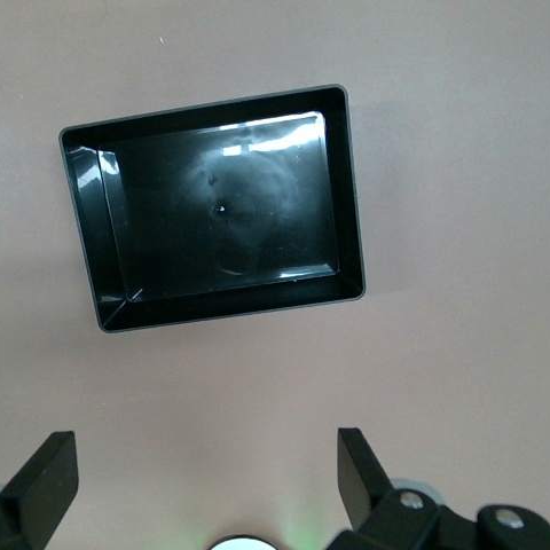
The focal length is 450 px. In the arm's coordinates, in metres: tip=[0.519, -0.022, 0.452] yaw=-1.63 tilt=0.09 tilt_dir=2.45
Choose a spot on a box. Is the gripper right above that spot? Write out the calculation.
Box: at (348, 195)
Spot straight below the gripper: (243, 256)
Gap right in the picture ≈ 0.129 m
Gap up in the picture ≈ 0.084 m
Picture right, in the arm's axes = (cos(yaw), sin(yaw)) = (cos(-1.63), sin(-1.63)) = (-0.059, -0.998)
Picture up, in the arm's axes = (-sin(yaw), cos(yaw)) = (0.998, -0.059)
Move = gap right × picture right + gap up × picture up = 0.129 × (-0.059, -0.998) + 0.084 × (0.998, -0.059) = (0.076, -0.134) m
Target = tip + move = (0.519, -0.022) + (0.076, -0.134) = (0.595, -0.156) m
Length of the move = √(0.076² + (-0.134)²) = 0.154 m
Lined up (within 0.02 m)? 0.154 ≥ 0.02, so no
